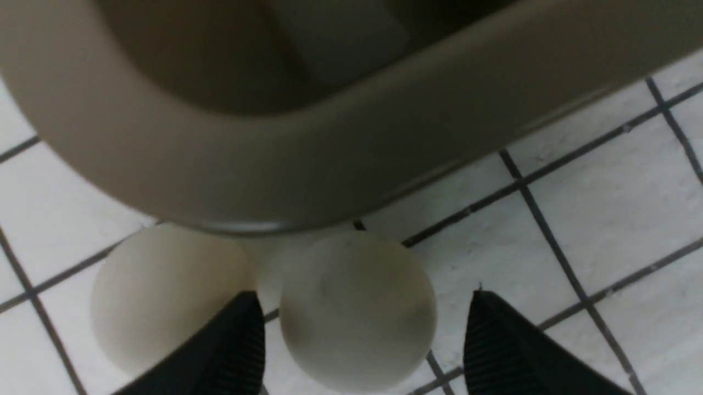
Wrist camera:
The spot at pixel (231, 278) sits 12.1 centimetres from the camera.
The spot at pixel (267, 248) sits 15.0 centimetres from the camera.
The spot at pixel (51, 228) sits 15.1 centimetres from the camera.
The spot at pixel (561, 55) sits 6.1 centimetres from the camera.
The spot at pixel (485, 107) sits 6.0 centimetres from the camera.
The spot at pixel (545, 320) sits 15.0 centimetres from the camera.
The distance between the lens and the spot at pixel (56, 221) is 15.1 centimetres.
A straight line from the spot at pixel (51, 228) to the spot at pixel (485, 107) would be 14.2 centimetres long.
